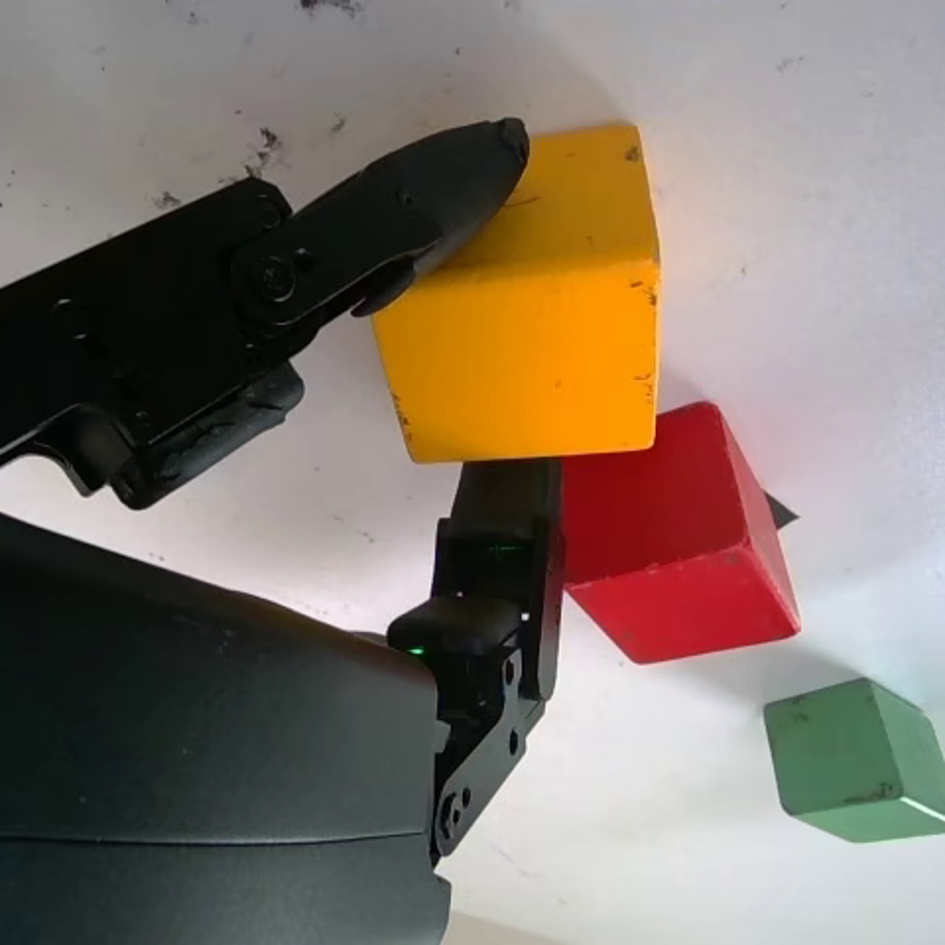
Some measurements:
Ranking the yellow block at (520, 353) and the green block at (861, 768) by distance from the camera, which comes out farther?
the green block

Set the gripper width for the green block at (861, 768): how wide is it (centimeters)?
6.1 cm

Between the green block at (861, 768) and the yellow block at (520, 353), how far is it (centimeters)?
25.9 cm

